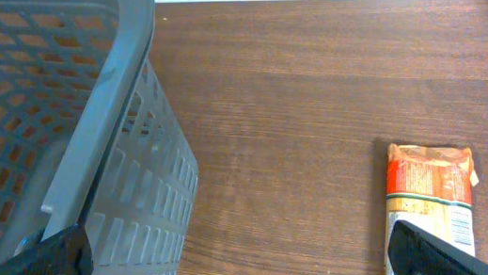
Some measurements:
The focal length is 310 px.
distance from fingertips to the packet near (x=430, y=207) - 30.5 centimetres.
the grey basket near (x=43, y=103) distance along gripper axis - 29.3 centimetres.
lateral correction for the grey basket near (x=43, y=103) - Left.
